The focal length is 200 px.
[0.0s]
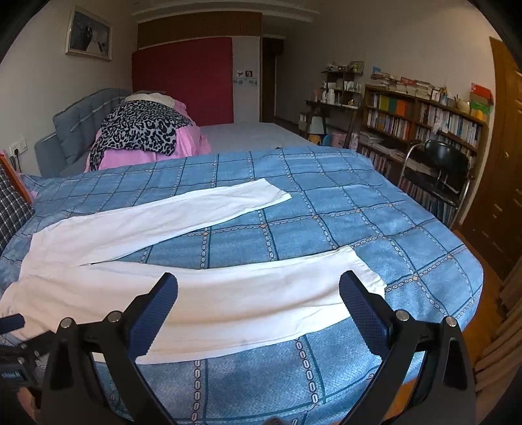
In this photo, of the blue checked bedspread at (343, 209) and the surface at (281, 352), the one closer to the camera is the surface at (281, 352).
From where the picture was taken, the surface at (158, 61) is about 93.1 inches away.
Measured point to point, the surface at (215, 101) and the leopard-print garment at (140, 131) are 99.5 inches apart.
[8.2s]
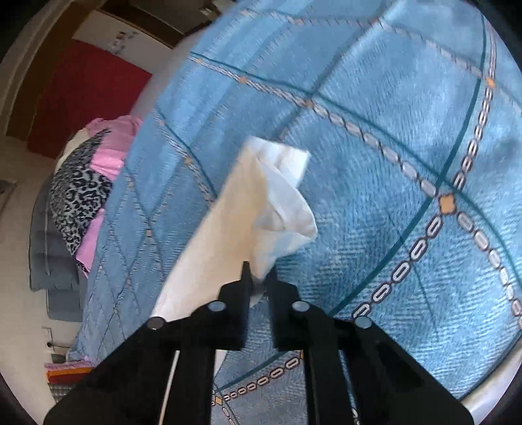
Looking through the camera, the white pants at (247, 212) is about 5.9 inches away.
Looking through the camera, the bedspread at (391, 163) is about 3.8 inches away.
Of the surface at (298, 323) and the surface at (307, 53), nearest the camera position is the surface at (298, 323).
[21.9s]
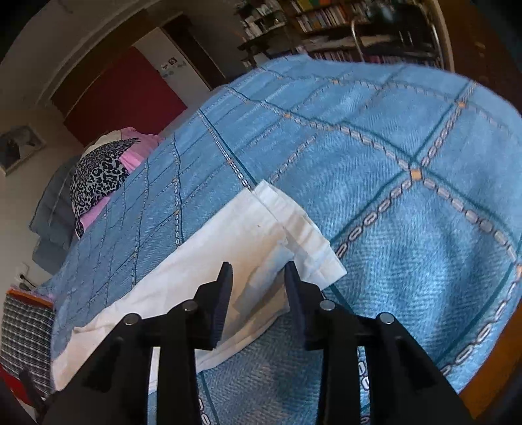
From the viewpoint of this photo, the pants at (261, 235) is 6.7 inches away.
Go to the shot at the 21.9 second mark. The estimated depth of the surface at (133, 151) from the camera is 40.4 inches.
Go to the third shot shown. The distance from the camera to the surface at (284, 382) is 3.9 inches.
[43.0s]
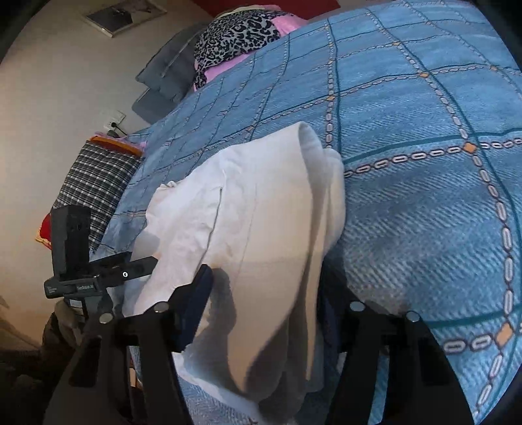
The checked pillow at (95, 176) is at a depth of 24.9 inches.
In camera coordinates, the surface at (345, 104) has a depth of 7.3 inches.
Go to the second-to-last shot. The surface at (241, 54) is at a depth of 107.1 inches.
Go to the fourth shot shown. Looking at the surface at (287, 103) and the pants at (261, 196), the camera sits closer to the pants at (261, 196).
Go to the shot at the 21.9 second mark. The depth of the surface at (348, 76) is 11.6 inches.
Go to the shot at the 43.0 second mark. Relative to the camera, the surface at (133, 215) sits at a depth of 18.8 inches.
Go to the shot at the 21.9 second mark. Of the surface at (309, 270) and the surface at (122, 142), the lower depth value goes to the surface at (309, 270).
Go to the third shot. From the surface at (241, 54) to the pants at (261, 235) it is 152.5 inches.
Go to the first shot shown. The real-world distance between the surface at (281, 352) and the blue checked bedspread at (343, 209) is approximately 16.0 inches.
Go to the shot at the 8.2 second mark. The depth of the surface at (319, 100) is 5.3 inches.
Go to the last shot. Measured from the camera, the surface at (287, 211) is 4.7 inches away.
